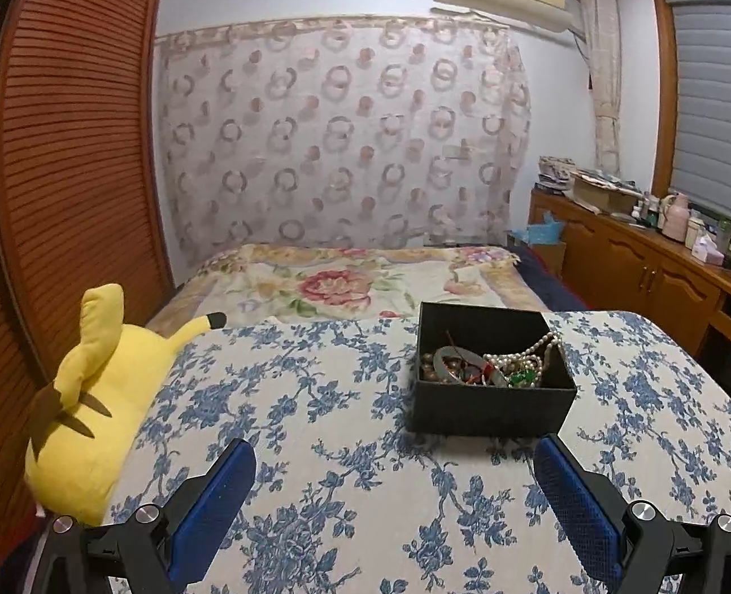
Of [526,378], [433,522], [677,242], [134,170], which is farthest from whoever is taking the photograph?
[677,242]

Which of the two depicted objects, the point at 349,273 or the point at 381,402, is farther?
the point at 349,273

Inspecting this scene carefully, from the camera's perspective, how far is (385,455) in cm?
24.8

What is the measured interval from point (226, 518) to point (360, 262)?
133.1 cm

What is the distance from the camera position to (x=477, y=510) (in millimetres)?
197

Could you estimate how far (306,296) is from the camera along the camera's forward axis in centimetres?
113.2

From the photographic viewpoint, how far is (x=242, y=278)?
1211 mm

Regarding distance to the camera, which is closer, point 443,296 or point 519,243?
point 443,296

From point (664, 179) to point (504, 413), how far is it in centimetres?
209.6

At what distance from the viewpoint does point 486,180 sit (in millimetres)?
2082

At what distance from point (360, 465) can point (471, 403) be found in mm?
96

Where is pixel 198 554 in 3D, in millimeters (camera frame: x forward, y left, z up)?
(60, 43, -60)

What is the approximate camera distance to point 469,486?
216 millimetres

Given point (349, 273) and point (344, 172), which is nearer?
point (349, 273)

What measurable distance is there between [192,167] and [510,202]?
6.889 ft

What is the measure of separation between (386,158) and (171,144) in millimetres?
1366

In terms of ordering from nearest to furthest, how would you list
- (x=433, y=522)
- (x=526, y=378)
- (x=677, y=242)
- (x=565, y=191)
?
(x=433, y=522) → (x=526, y=378) → (x=677, y=242) → (x=565, y=191)

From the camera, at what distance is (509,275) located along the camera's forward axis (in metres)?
1.28

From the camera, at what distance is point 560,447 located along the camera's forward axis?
0.282ft

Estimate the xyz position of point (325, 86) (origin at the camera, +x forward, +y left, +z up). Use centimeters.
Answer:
(178.8, 26.1, 125.8)

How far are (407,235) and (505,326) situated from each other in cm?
194.5

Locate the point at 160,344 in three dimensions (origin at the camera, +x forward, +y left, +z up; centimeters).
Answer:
(57.3, 39.1, -7.7)

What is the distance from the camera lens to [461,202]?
215.1 cm
